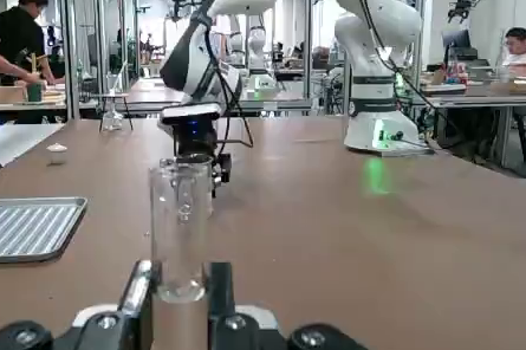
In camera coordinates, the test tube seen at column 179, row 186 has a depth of 14 centimeters.
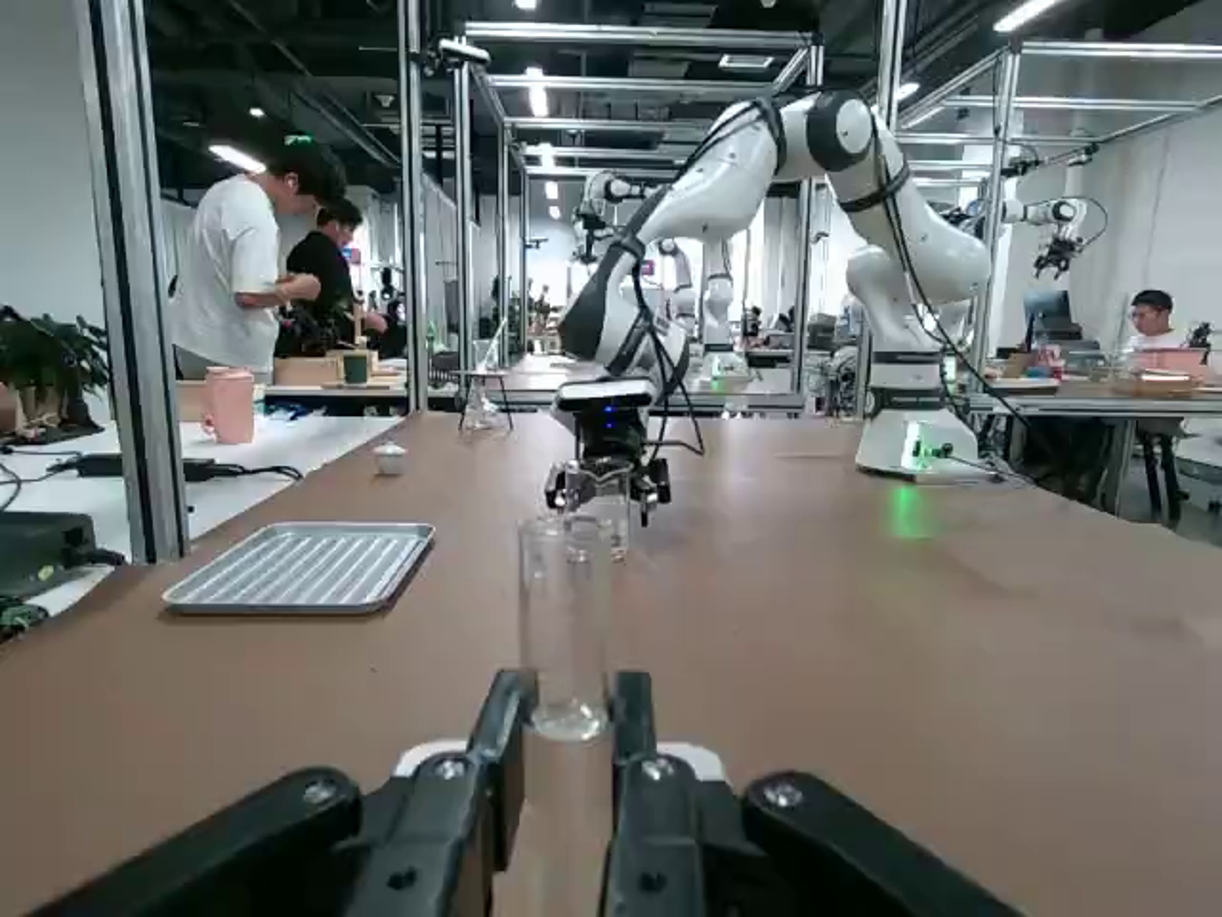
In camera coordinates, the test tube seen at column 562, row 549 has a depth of 14 centimeters.
